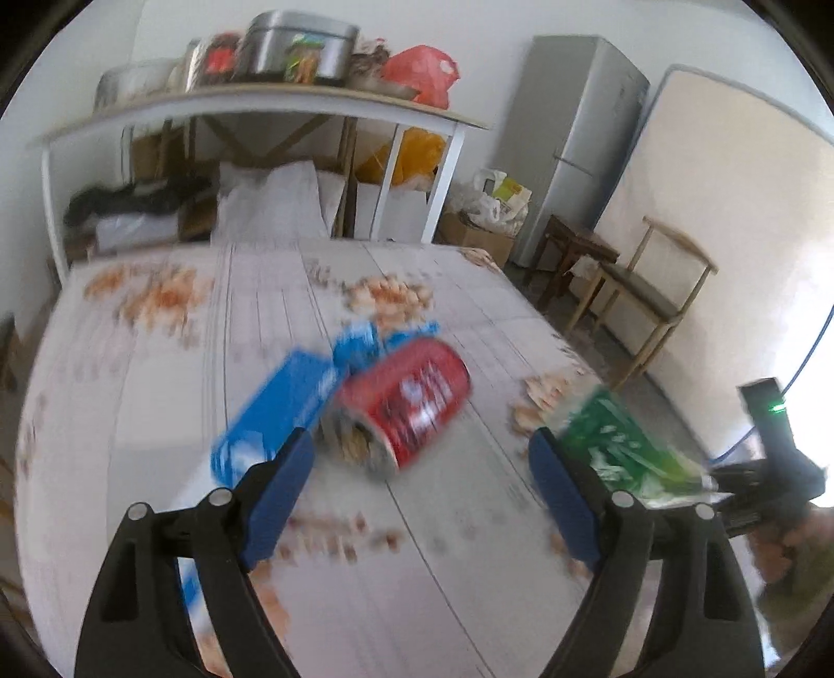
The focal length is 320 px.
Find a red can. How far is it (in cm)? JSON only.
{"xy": [395, 406], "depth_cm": 17.5}
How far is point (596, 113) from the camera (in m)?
1.22
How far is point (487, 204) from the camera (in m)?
1.40
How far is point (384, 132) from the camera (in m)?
1.50
